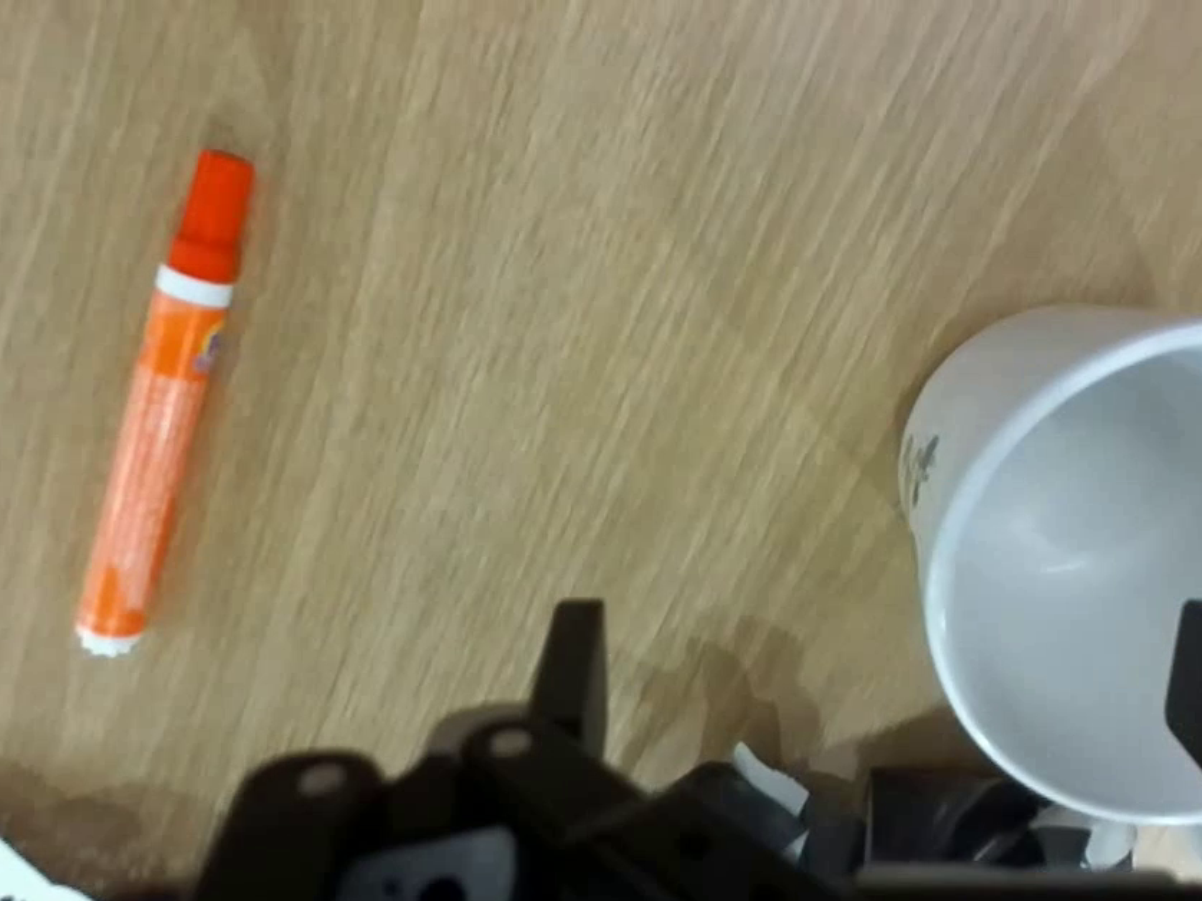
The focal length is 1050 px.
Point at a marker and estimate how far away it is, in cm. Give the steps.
Pixel: (147, 431)
Endpoints: (100, 654), (228, 154)
Size in the image = sqrt((228 - 100)**2 + (654 - 154)**2) = 516 px
True size ~ 12.9 cm
Depth = focal length * true size / size in the image = 1050 * 12.9 / 516 = 26.2 cm
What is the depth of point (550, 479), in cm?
26.4
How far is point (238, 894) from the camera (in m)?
0.091
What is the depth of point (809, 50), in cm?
23.0
